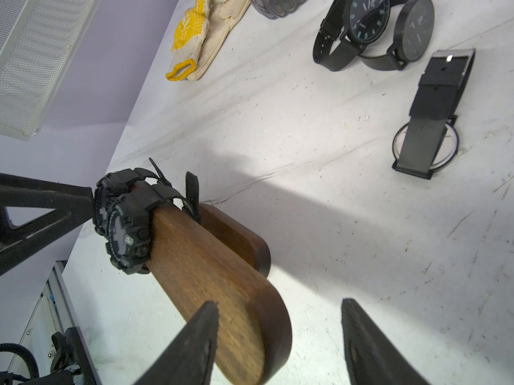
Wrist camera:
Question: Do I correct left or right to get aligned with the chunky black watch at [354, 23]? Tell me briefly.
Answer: Going by the photo, right.

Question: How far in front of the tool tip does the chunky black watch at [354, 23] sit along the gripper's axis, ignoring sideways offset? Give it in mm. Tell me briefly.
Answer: That'd be 150 millimeters.

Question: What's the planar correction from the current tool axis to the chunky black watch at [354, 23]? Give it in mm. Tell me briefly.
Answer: Shift 61 millimeters to the right and 121 millimeters up.

